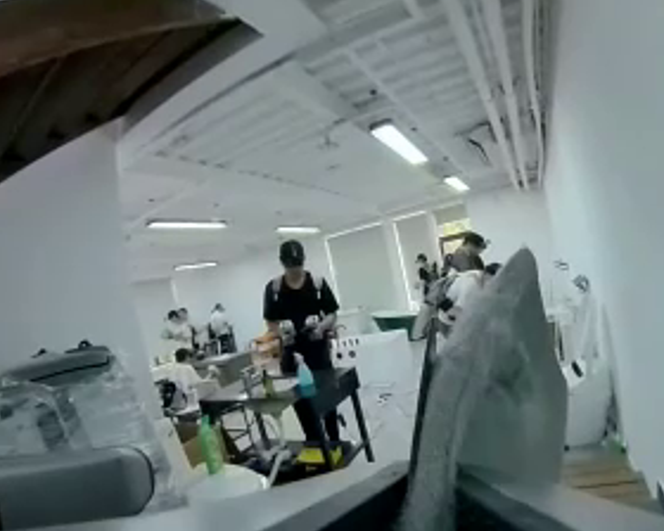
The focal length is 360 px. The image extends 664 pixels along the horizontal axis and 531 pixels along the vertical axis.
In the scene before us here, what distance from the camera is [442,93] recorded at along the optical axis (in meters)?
2.858

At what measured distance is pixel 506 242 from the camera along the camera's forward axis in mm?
4722

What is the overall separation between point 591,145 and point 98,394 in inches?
82.97

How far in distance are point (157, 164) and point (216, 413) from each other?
2185mm

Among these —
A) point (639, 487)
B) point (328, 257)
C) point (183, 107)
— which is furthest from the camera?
point (328, 257)

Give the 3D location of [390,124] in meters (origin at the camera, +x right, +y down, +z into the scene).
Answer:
(0.411, -1.085, 2.638)

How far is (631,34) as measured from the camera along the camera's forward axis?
62.7 centimetres

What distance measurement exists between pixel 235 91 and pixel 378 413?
10.194ft

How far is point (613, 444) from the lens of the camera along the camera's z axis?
61.89 inches

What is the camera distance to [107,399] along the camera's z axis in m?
0.829

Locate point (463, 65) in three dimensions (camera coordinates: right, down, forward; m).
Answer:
(0.936, -1.563, 2.436)

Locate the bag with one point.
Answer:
[473, 392]

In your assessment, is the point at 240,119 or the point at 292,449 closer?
the point at 292,449

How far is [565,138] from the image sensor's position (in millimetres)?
2091

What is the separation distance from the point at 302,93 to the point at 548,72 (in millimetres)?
1709

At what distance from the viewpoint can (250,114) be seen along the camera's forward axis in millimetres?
2863

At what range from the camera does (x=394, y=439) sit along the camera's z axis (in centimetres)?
281.4
